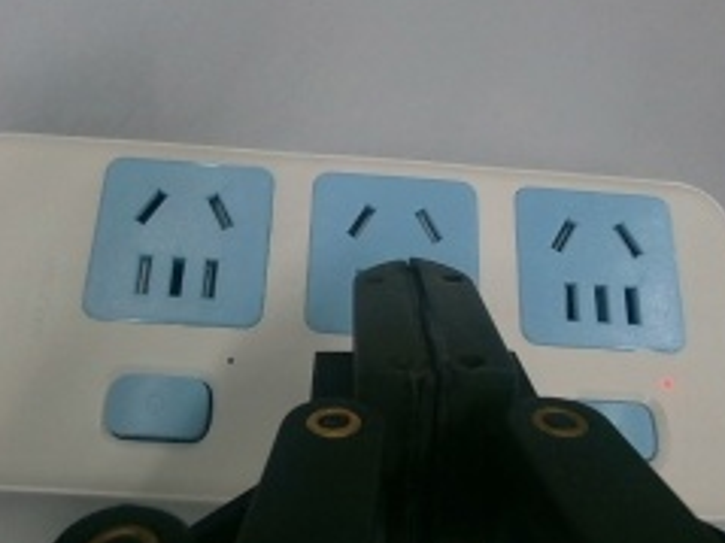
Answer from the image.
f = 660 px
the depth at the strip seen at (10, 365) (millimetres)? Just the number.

120

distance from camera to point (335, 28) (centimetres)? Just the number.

18.7

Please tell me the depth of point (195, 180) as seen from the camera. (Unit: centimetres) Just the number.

13.5

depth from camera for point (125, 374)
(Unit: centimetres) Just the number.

12.1

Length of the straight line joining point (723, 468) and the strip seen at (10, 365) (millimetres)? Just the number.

135

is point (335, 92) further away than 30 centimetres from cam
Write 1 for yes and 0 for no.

0

